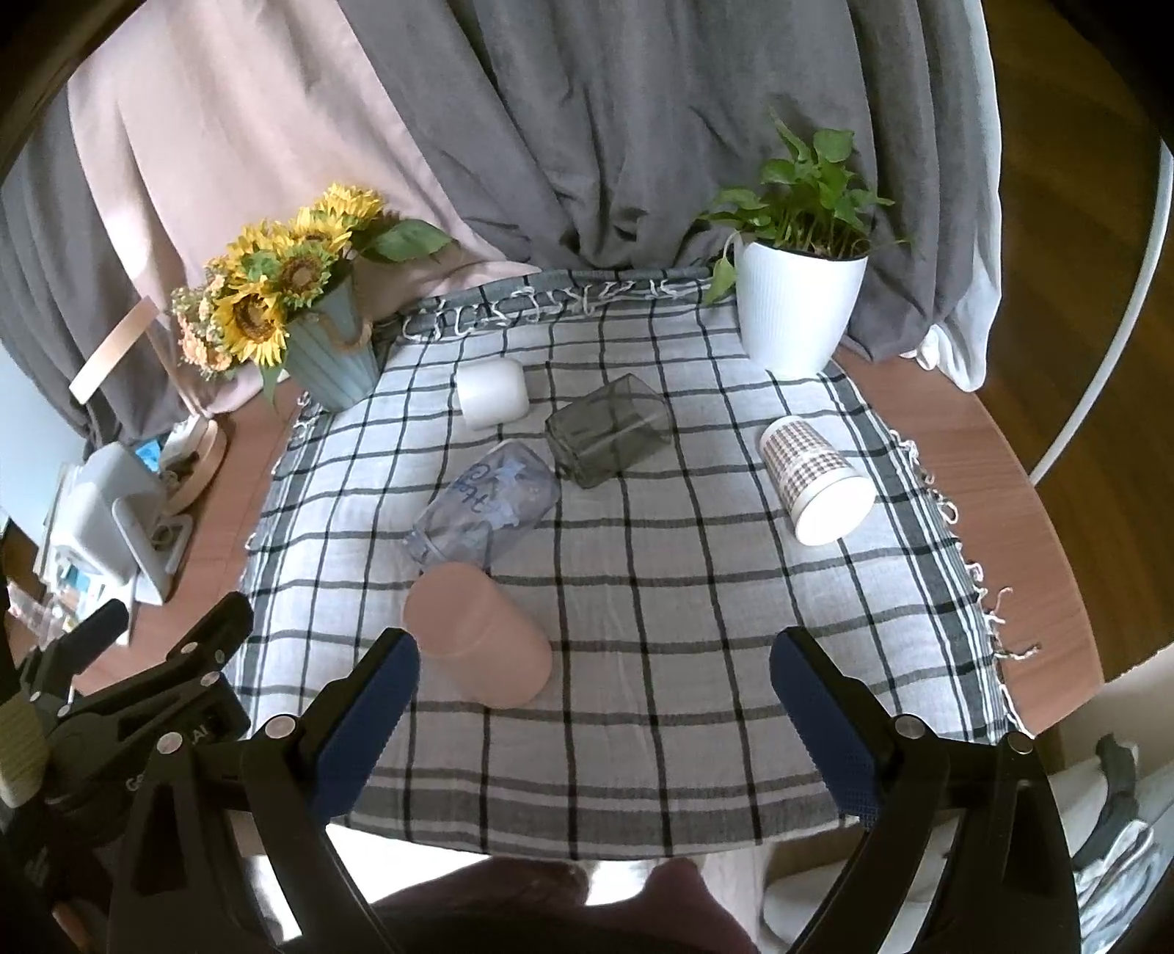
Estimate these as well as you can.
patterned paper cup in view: yes
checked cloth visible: yes
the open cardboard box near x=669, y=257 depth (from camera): not found
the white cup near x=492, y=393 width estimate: 7 cm
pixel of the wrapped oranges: not in frame
